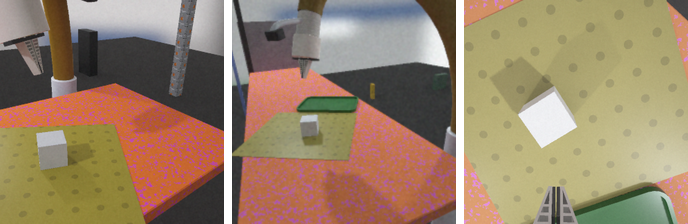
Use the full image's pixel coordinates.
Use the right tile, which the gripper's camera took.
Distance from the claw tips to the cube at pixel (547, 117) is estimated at 12.9 cm.
